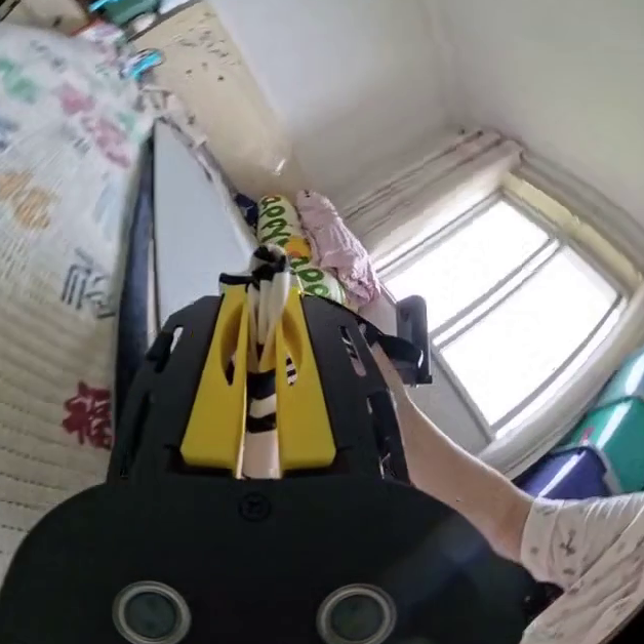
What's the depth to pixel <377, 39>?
1.912 m

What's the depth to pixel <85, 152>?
0.325 m

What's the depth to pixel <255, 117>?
2.072 m

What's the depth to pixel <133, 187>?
0.469 m

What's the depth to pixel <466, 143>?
2.750 m

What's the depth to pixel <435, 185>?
2.679 m

